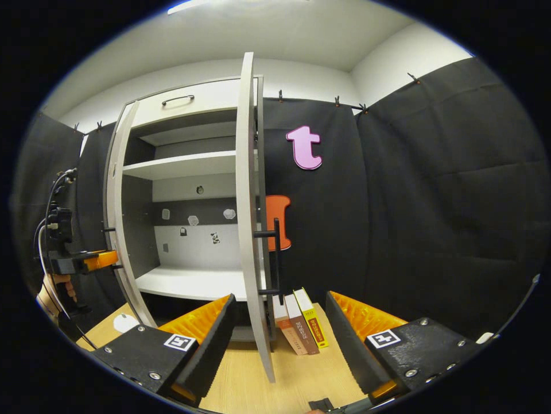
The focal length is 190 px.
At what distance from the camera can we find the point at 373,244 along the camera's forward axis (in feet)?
3.303

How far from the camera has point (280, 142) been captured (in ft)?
3.240

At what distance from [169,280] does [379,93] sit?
7.718 ft

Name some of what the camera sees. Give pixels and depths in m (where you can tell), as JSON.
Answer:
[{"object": "wooden table", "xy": [244, 379]}, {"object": "white floor board", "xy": [191, 282], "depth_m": 0.558}, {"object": "white shoe cabinet", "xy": [186, 103], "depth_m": 0.449}]

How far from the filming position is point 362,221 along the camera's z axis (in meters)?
1.006

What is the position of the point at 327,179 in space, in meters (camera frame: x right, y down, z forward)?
(0.296, -0.178, 1.006)

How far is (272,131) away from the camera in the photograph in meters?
0.983

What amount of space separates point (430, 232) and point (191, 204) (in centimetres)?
107.5

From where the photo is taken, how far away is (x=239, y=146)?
210 mm

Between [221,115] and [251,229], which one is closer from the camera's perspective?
[251,229]

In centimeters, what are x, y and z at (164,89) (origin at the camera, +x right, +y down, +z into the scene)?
(-41.9, -50.1, 45.3)

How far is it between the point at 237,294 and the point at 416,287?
0.831m

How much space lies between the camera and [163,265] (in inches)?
27.60

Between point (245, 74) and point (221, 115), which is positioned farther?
point (221, 115)

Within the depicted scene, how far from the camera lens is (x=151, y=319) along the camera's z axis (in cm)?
33.2

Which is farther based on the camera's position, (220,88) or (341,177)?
(341,177)

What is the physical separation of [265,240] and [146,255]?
557 mm

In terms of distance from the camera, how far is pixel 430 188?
0.603 metres
